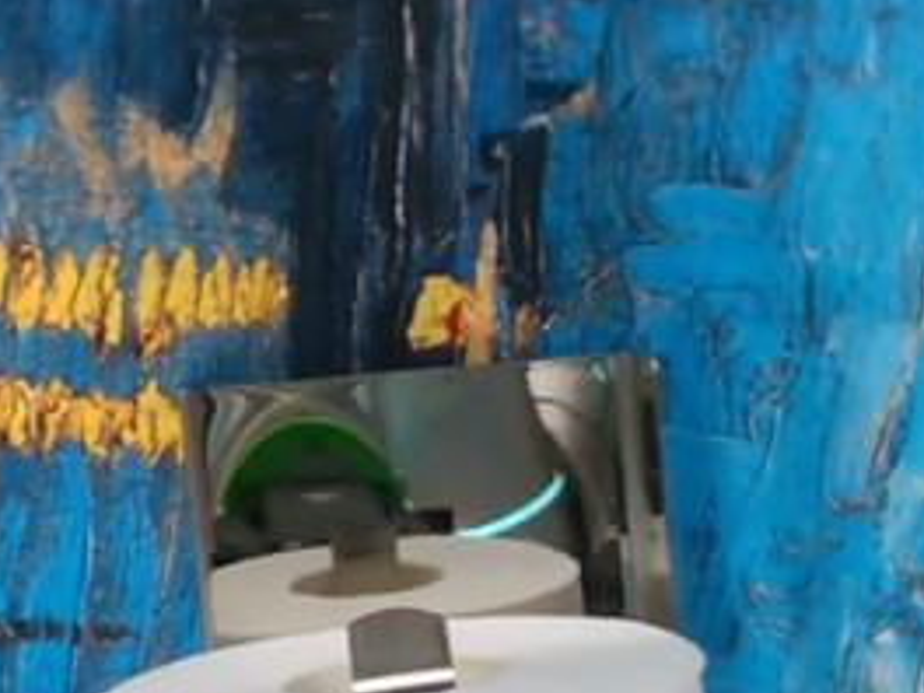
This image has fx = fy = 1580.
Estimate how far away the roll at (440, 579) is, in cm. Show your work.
Real size ≈ 8.1 cm
Endpoints: (212, 599), (578, 568)
Size in pixels = sqrt((578 - 212)^2 + (599 - 568)^2) = 367 px
Depth = focal length * real size / size in pixels = 1580 * 8.1 / 367 = 34.9 cm
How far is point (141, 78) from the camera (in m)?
0.34
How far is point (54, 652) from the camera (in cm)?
35.1
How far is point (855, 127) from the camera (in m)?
0.34
